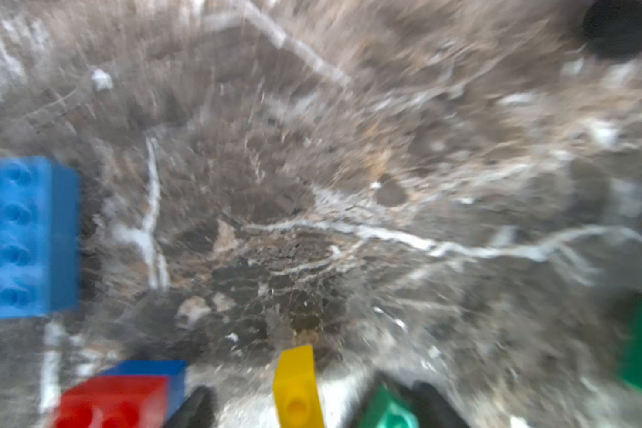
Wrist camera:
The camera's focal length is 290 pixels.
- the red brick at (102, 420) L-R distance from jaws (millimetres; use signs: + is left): 72
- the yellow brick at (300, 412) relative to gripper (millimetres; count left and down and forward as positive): (3, 12, 3)
